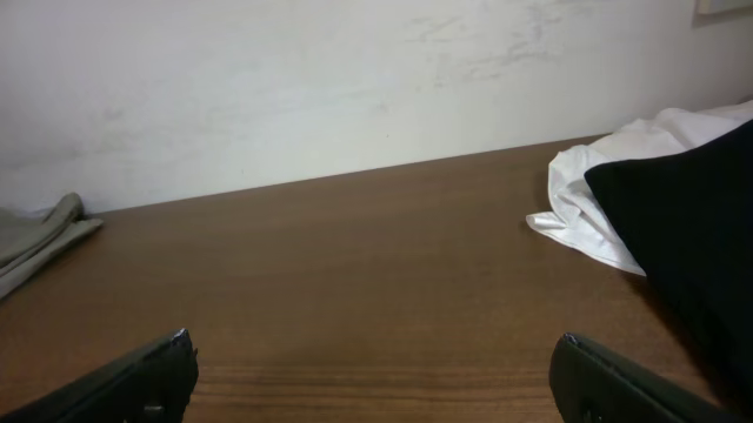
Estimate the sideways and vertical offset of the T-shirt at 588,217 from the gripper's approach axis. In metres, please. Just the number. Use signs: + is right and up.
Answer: +0.222, -0.100
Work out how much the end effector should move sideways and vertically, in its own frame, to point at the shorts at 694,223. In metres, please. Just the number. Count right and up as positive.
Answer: +0.286, -0.080
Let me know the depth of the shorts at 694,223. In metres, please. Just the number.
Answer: 0.338
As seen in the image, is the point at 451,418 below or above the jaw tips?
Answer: below
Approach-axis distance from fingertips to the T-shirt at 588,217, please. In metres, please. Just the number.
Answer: 0.285
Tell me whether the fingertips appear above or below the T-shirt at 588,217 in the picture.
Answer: below
